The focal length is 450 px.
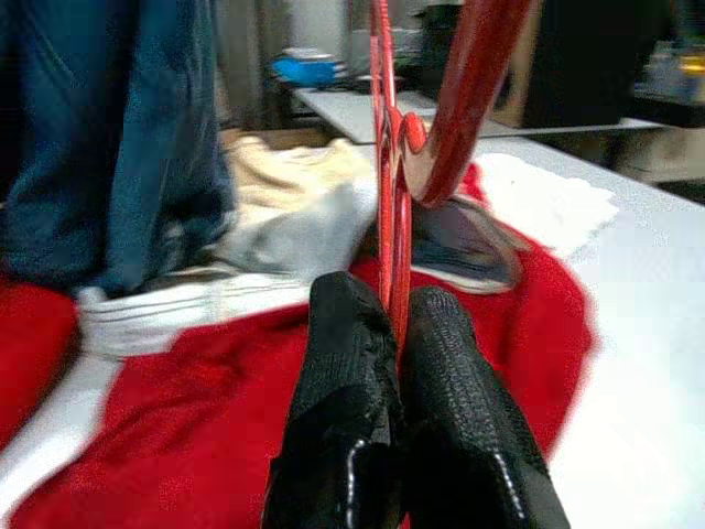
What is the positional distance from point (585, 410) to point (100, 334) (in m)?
0.279

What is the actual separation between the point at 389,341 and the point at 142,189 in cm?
22.5

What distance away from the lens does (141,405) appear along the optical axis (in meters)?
0.219

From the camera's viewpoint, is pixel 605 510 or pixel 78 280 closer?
pixel 605 510

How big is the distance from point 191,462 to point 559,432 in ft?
0.554

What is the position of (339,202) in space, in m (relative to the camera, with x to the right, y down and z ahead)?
(-0.009, -0.038, 0.283)

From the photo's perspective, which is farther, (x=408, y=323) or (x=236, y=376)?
(x=236, y=376)

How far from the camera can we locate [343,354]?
64 mm

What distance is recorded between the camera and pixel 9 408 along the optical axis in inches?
8.98

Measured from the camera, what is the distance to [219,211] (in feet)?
1.092

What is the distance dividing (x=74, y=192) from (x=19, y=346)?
0.290 feet

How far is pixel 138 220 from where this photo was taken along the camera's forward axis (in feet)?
0.849

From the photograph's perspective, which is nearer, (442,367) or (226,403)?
(442,367)

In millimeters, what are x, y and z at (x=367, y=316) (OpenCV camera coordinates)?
(2, 9, 71)

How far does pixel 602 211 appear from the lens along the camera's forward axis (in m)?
0.500

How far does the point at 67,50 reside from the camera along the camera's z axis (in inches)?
8.05

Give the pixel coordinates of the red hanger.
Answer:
(418, 122)

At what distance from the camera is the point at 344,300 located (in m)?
0.075
